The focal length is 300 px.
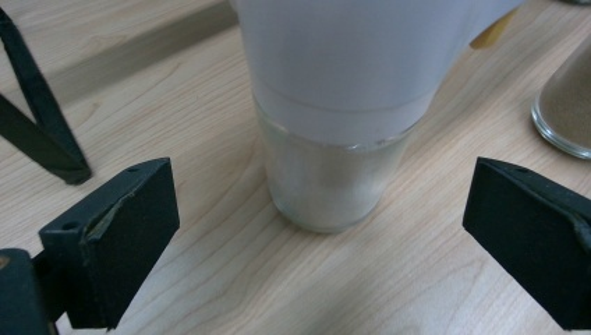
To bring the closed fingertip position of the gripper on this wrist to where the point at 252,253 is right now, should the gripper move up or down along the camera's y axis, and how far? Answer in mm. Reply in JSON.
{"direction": "down", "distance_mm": 29}

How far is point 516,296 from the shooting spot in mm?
120

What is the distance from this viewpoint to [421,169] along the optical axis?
151 mm

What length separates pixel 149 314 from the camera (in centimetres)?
11.7

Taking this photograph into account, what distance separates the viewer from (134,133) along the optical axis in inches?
6.49

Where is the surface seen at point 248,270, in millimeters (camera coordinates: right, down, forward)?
(-20, 43, 126)

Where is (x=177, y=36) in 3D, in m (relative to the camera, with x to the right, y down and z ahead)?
(-0.083, -0.092, 0.212)

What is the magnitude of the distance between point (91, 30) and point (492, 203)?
0.268m

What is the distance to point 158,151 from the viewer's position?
15.8 centimetres

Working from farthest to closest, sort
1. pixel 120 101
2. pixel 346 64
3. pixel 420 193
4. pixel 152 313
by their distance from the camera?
pixel 120 101 > pixel 420 193 > pixel 152 313 > pixel 346 64

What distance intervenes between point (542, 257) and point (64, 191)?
18.2 centimetres

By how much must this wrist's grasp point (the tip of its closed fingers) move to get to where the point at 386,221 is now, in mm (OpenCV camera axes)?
(32, 17, 23)

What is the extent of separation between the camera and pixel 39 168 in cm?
15.1

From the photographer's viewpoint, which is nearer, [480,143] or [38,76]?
[480,143]

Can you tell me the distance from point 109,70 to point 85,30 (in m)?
0.056

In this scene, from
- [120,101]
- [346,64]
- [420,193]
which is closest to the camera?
[346,64]

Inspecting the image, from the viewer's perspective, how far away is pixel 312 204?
0.365ft

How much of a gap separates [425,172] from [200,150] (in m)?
0.115

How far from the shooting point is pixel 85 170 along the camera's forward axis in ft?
0.477

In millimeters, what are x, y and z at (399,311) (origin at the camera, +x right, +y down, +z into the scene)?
(40, 56, 117)

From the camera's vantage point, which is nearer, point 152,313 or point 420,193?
point 152,313

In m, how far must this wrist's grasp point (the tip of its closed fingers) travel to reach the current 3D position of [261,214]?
0.038

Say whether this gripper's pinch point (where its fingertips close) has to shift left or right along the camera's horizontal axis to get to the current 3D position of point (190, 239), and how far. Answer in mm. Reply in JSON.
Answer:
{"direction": "left", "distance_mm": 56}

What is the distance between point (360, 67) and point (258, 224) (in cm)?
9.2

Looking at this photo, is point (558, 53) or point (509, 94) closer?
point (509, 94)

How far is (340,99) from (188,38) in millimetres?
181

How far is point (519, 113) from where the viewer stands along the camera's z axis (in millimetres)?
171
